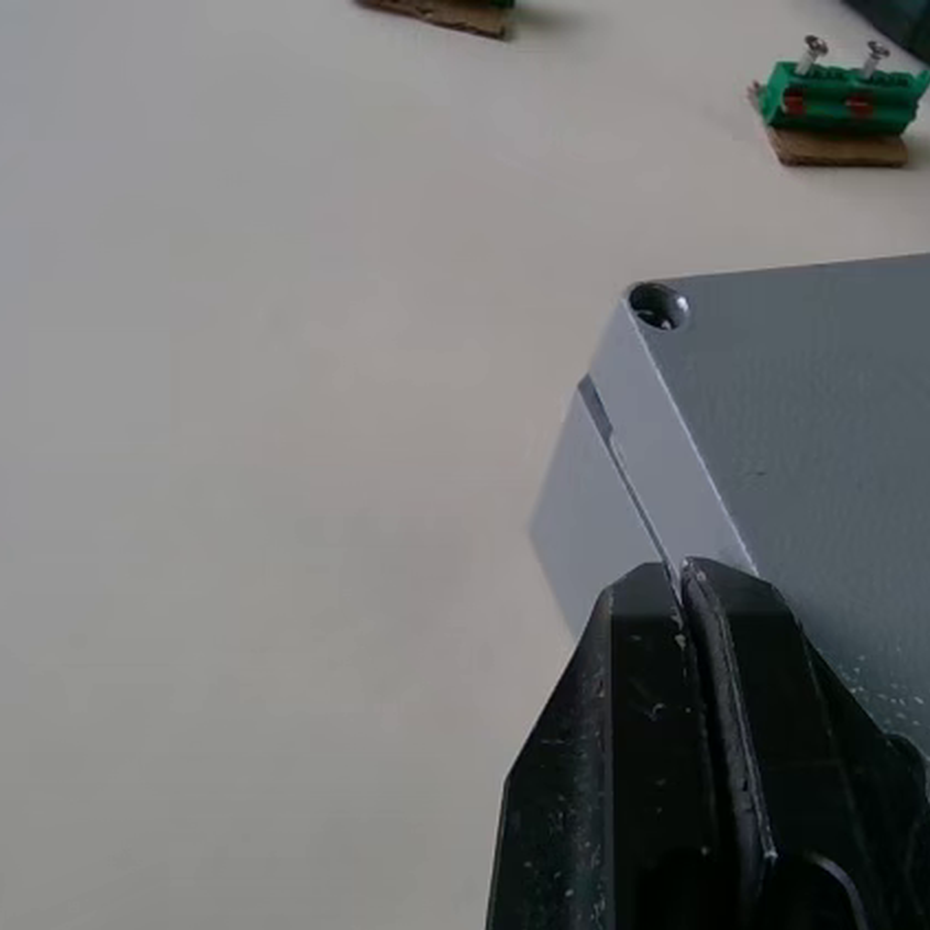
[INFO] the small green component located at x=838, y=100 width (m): 0.015
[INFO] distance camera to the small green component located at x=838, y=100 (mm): 222
